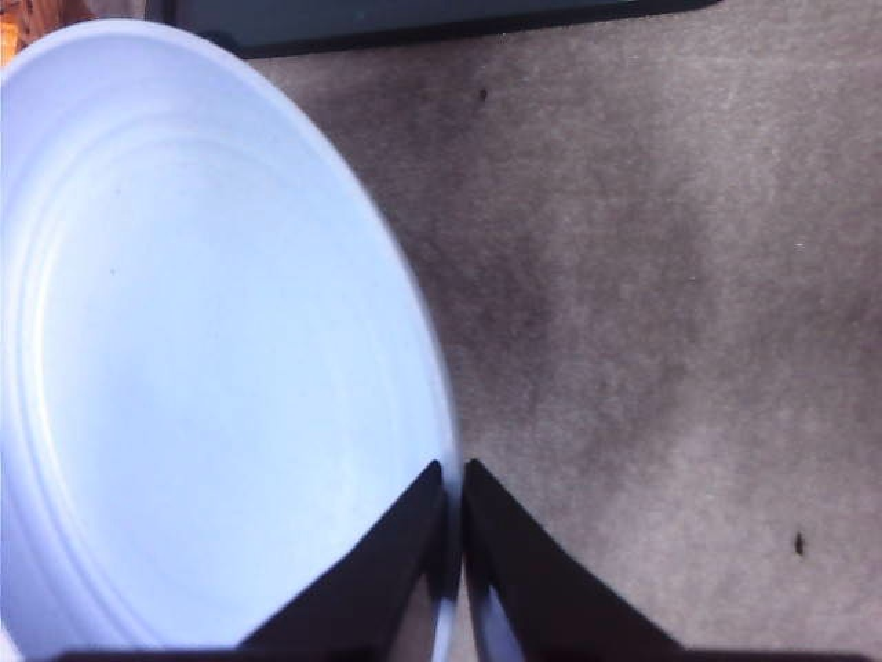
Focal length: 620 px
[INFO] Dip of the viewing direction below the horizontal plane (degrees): 61
